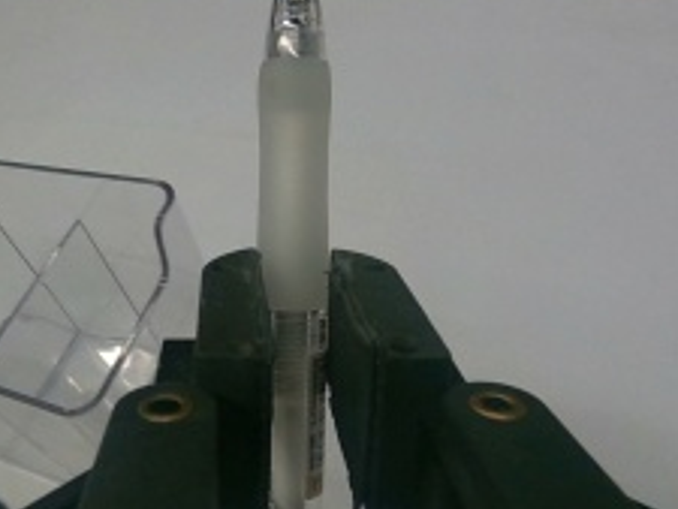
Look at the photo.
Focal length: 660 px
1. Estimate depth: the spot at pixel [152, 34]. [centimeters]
Depth: 40.7 cm.
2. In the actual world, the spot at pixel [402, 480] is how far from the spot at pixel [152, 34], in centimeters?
39.0 cm
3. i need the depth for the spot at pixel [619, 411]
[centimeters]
About 21.8 cm.
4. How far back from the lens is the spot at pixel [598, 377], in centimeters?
About 22.6 cm.
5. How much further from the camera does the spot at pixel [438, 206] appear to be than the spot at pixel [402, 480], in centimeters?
20.3 cm behind.
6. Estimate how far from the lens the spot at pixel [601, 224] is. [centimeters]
Somewhere near 26.4 cm.
